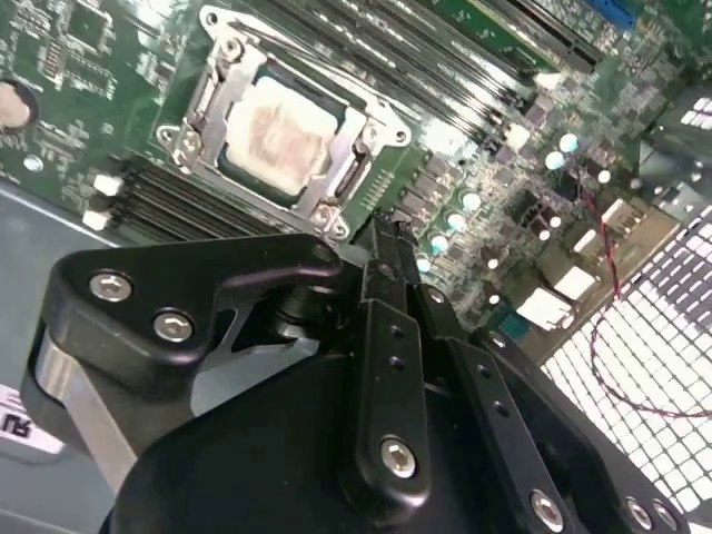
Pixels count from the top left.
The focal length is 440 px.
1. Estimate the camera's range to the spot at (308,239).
11.2 cm
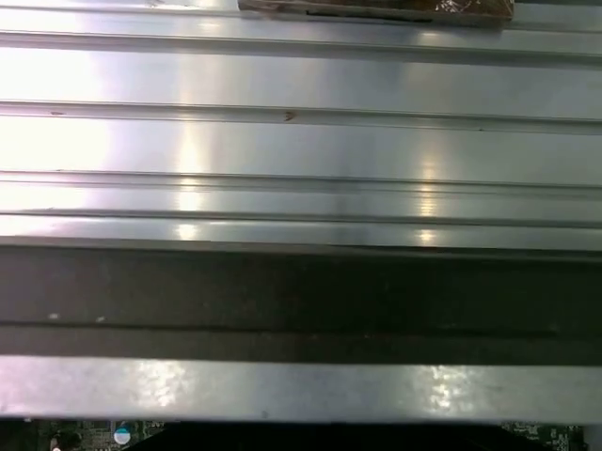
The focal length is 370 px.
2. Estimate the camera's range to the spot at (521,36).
21.9 cm
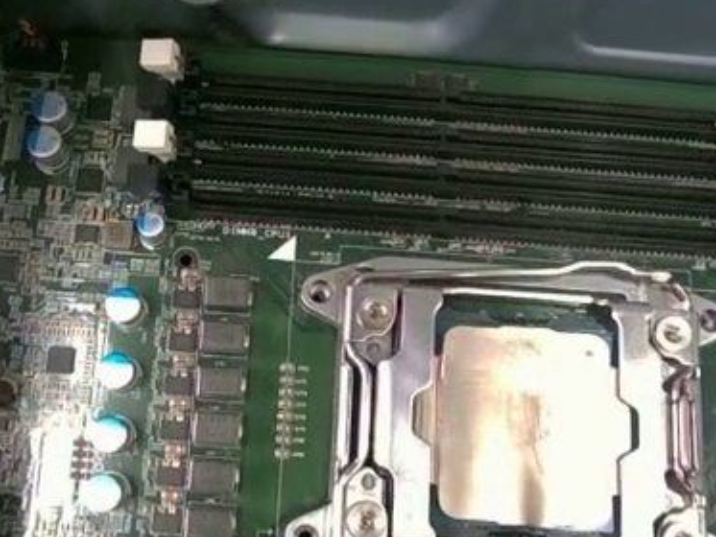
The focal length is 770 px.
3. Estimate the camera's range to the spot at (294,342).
17.6 cm
